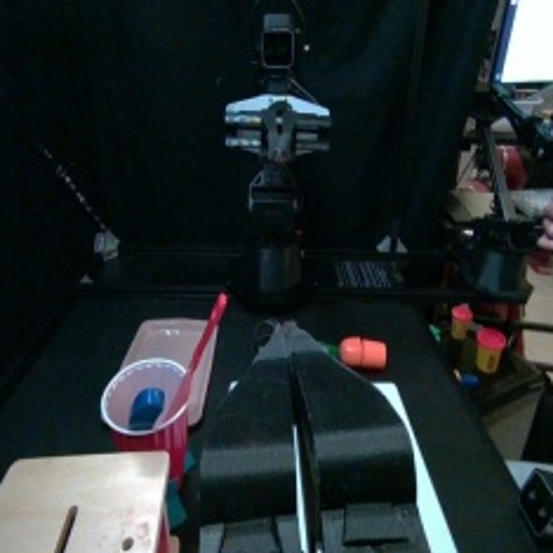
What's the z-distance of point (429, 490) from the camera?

In this image, the depth of point (429, 490) is roughly 7.0 cm.

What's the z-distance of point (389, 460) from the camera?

From the lens, point (389, 460) is about 7.1 cm away.

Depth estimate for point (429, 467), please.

Point (429, 467) is at a depth of 7.1 cm.

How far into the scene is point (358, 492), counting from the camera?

The depth of point (358, 492) is 7.0 cm.

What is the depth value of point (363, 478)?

Point (363, 478) lies at roughly 7.0 cm from the camera.

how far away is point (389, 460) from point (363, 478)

distance from point (363, 478) to point (389, 460) is roughly 0.6 cm

